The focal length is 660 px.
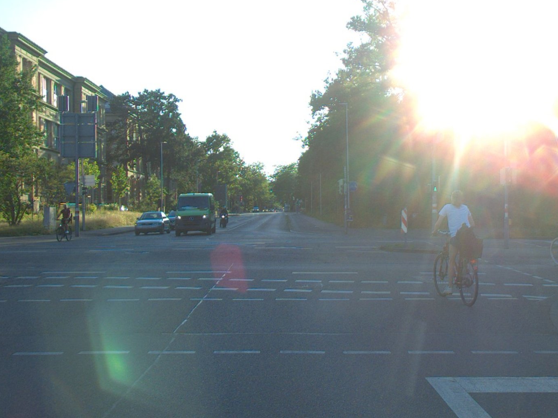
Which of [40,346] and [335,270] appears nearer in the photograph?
[40,346]

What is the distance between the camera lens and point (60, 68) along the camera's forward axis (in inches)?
2868

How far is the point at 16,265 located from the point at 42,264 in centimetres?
69

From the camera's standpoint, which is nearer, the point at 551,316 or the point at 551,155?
the point at 551,316

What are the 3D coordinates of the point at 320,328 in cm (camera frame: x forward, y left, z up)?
(837, -53, -145)

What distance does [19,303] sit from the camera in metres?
10.9

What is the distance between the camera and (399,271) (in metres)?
15.4

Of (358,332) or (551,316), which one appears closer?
(358,332)

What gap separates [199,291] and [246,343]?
4.56m

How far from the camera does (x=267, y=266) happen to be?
16.9 meters

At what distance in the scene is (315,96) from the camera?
52597 mm

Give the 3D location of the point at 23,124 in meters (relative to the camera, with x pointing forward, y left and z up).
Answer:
(45.75, 17.46, 5.50)

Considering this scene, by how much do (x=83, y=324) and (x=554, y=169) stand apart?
3619cm

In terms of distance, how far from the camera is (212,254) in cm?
2087

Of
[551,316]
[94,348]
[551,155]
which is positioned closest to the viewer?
[94,348]

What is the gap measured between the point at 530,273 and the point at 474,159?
25.6 m

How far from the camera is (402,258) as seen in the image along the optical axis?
748 inches

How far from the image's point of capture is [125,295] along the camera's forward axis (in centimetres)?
1161

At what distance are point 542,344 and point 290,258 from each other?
1235cm

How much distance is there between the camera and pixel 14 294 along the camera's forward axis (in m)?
12.3

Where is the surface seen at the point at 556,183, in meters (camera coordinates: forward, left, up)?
(38.87, -16.73, 1.50)

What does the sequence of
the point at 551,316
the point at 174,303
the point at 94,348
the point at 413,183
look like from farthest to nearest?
the point at 413,183
the point at 174,303
the point at 551,316
the point at 94,348

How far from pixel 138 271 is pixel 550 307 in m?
9.67
